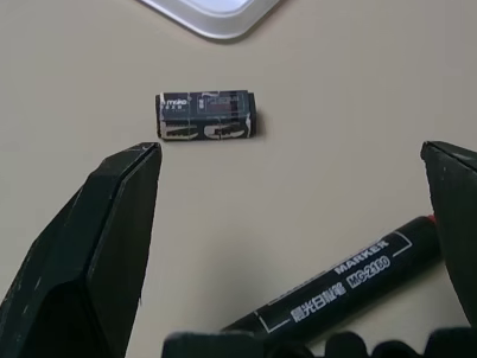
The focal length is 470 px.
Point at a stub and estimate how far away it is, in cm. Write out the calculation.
Position in the image: (194, 115)
Edge pixels: (157, 117), (255, 114)
Apparent size = √((255 − 157)² + (117 − 114)²) = 98 px
True size ≈ 4.1 cm
Distance from the camera = focal length × true size / apparent size = 470 × 4.1 / 98 = 19.7 cm
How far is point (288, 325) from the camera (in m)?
0.15
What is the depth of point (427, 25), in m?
0.25
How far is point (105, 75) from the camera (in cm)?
21.5
